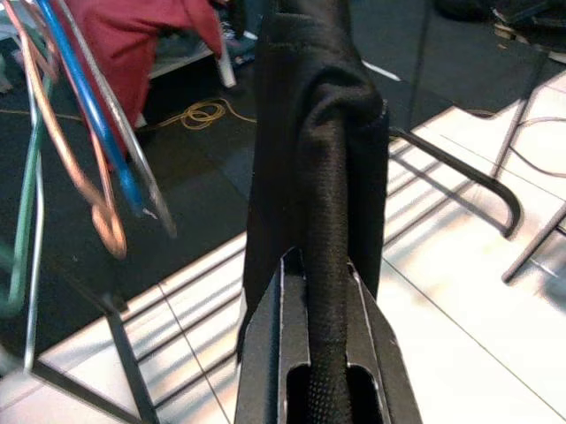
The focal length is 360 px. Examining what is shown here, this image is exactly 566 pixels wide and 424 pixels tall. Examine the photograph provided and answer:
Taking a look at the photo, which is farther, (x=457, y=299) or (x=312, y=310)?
(x=457, y=299)

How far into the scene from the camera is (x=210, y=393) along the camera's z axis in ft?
2.500

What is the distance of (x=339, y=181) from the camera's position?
8.1 cm

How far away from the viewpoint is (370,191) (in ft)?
0.336

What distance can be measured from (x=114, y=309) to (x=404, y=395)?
0.991 m

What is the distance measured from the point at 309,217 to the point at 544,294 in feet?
3.302

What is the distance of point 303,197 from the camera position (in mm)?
83

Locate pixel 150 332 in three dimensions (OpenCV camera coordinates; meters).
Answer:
(-0.327, 0.295, 0.872)

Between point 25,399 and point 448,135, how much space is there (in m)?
1.409

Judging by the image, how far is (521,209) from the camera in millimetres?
916

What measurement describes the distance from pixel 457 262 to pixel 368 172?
91.9 cm

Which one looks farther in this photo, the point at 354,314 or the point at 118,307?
the point at 118,307

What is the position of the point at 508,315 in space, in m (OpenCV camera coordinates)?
(0.504, 0.237, 0.811)

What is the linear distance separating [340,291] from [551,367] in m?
0.909

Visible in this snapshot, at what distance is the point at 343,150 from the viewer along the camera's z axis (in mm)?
86

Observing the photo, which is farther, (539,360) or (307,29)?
(539,360)

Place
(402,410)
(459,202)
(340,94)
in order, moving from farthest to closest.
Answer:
(459,202), (340,94), (402,410)

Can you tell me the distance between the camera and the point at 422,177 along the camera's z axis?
44.27 inches

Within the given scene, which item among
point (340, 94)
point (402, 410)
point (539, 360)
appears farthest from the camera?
point (539, 360)

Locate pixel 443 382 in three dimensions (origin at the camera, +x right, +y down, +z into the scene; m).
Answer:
(0.318, 0.345, 0.722)

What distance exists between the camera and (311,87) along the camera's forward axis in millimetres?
97

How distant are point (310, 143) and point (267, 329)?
42 millimetres

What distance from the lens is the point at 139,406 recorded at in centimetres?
75.0
